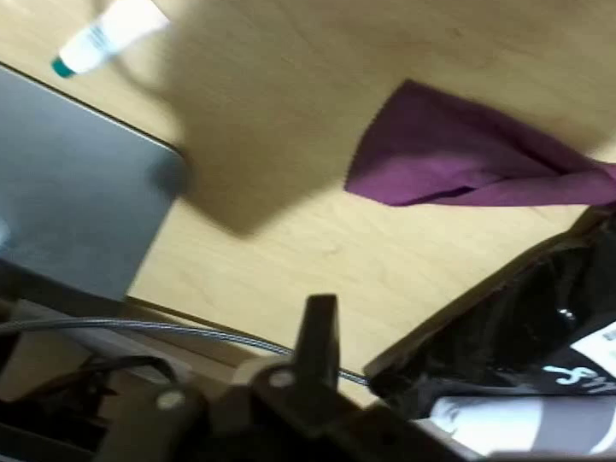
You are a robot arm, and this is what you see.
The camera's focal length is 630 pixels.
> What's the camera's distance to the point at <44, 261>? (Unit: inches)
18.6 in
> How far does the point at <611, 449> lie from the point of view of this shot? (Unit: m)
0.396 m
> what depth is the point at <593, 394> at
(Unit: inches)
18.3 in
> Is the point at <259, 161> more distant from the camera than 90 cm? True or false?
false
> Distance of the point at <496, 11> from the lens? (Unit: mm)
309 mm
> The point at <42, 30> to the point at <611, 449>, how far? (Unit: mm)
427 mm
